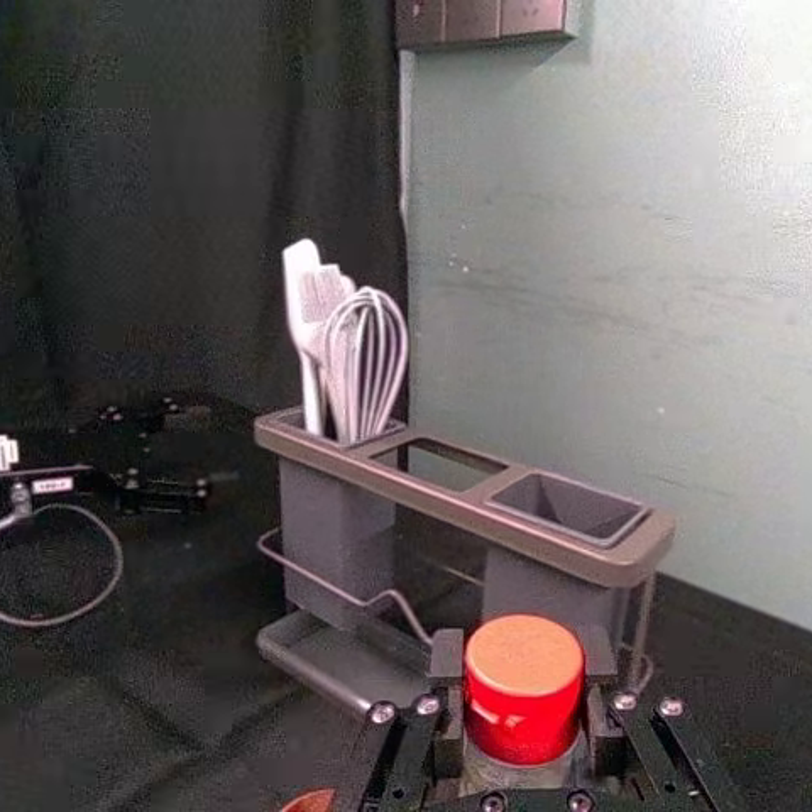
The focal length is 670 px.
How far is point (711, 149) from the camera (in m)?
0.73
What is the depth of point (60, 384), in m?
0.83
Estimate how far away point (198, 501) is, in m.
0.44
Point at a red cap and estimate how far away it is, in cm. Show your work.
Pixel: (523, 677)
Endpoints: (525, 614), (525, 765)
Size in the image = 765 - 614 = 151 px
Actual size ≈ 2.7 cm
Distance = focal length × actual size / size in the image = 670 × 2.7 / 151 = 12.0 cm
